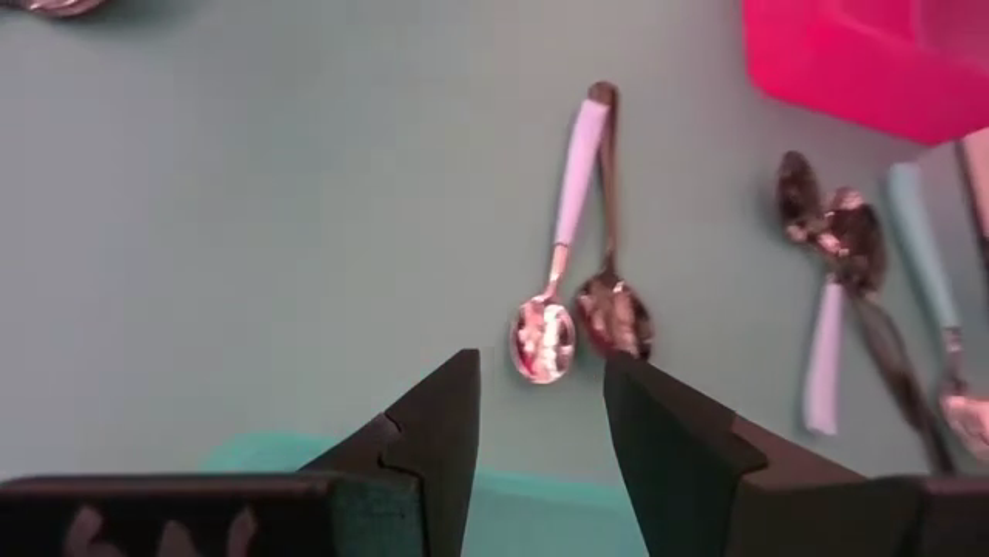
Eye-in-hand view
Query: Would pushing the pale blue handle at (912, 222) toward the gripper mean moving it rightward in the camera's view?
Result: No
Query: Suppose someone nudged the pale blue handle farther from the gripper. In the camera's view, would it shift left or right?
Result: Right
